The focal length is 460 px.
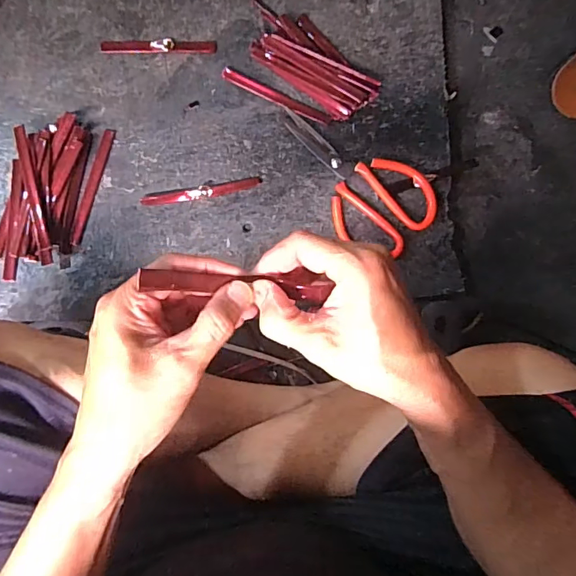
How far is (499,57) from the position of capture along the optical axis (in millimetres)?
585

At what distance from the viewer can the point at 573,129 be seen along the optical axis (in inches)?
23.13

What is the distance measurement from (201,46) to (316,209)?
0.25m

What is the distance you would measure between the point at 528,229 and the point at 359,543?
1.383ft

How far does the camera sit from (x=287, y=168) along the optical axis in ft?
1.82

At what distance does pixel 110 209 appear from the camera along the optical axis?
54.8cm

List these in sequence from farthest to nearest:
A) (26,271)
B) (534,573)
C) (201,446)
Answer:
(26,271)
(201,446)
(534,573)

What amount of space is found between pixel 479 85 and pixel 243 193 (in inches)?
13.27

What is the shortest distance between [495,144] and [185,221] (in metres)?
0.41

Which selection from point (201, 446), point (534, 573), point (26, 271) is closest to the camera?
point (534, 573)

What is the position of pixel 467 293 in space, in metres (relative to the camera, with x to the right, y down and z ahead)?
(0.225, 0.004, 0.584)

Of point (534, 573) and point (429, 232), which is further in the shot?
point (429, 232)

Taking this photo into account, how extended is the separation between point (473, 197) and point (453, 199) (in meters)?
0.03

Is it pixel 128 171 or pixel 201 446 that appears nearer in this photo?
pixel 201 446

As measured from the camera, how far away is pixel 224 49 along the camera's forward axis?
1.822ft

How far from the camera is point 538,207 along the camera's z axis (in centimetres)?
58.8

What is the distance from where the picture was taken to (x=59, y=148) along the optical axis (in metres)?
0.53

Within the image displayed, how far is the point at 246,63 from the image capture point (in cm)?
55.3

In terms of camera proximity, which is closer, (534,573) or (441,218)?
(534,573)

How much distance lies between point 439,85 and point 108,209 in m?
0.43

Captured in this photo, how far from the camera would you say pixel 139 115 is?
0.55 meters

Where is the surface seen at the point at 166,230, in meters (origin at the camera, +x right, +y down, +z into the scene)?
(-0.147, -0.071, 0.550)

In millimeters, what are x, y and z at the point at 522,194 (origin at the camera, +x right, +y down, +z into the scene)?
(299, -122, 589)
